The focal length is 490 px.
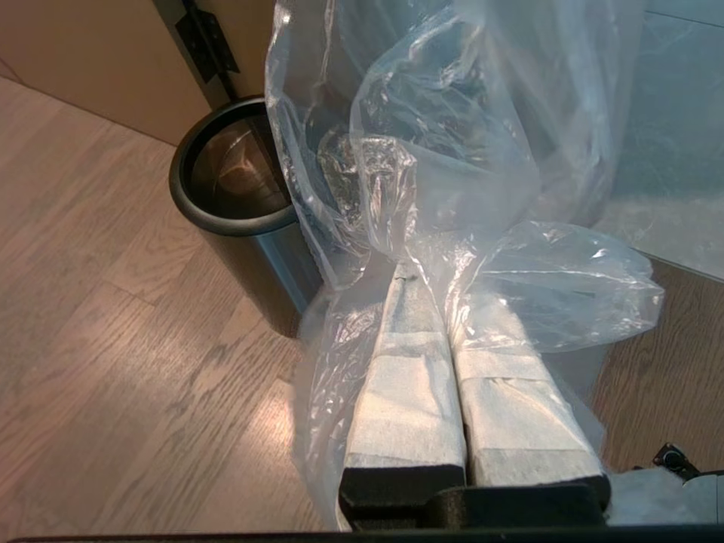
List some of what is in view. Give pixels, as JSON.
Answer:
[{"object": "clear trash bag", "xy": [453, 167]}]

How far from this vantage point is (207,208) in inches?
23.00

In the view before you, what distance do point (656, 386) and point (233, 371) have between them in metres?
0.633

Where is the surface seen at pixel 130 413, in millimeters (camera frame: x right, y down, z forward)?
(-354, 219, 771)

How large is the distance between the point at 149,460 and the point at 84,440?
11.4 cm

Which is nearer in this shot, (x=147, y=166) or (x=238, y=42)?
(x=238, y=42)

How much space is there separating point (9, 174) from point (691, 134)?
4.418 ft

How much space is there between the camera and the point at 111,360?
81.6 centimetres

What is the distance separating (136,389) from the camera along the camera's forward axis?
78.8 cm

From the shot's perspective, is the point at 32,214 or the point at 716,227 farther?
the point at 32,214

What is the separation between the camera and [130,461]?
74.1 centimetres

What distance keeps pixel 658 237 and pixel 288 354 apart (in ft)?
2.081

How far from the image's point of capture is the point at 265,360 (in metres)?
0.781

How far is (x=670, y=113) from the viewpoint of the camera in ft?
2.936

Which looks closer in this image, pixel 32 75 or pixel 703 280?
pixel 703 280

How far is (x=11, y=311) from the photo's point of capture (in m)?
0.889

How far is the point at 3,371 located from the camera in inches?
32.93

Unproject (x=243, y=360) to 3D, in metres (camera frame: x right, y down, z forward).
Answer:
(-0.185, 0.141, 0.784)
